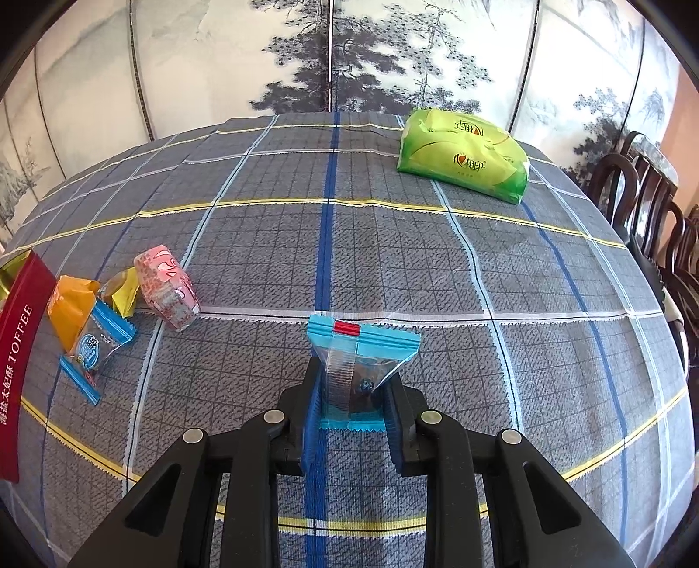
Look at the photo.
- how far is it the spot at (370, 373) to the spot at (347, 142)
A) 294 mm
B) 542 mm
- A)
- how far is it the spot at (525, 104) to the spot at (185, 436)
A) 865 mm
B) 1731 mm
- A)
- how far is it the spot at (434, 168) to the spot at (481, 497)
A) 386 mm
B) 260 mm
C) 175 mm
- B)
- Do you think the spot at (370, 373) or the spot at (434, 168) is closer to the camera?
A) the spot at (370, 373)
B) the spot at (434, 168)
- A)
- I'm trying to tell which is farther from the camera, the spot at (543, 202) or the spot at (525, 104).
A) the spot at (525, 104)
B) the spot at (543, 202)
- A)
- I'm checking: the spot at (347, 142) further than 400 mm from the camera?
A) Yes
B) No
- B)
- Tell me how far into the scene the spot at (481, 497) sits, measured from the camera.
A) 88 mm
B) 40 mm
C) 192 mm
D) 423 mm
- A)
